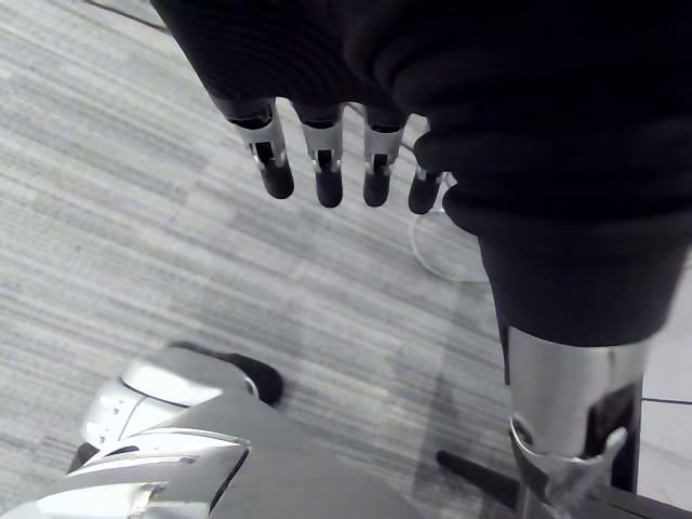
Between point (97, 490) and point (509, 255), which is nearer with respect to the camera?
point (509, 255)

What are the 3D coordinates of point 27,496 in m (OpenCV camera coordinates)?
(-0.434, 0.299, 0.412)

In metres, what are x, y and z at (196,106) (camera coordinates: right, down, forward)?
(-0.310, -0.310, 0.625)

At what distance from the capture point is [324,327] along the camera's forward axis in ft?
2.00

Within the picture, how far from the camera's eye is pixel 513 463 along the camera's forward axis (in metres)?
0.67

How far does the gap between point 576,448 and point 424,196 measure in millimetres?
119

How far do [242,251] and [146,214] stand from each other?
0.537 ft

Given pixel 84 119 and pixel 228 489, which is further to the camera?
pixel 84 119

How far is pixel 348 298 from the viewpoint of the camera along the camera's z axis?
0.64 m

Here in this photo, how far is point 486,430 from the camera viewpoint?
0.67 metres

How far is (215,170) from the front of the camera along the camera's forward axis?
608 mm

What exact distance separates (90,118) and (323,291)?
0.50 metres

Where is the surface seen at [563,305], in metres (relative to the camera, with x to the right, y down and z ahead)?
(0.039, 0.007, 0.062)

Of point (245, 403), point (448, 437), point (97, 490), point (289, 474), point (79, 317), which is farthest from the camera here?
point (448, 437)

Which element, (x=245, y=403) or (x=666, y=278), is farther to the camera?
(x=245, y=403)

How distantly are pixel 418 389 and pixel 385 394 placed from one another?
7.2 cm

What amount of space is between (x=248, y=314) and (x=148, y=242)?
0.652 ft

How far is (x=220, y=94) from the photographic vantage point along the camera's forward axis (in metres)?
0.08

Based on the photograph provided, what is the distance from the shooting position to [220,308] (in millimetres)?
552

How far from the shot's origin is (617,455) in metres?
0.74

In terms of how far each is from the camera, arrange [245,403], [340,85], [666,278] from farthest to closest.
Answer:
[245,403] > [340,85] > [666,278]

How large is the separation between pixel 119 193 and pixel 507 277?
0.65 metres

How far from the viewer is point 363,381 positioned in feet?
2.00
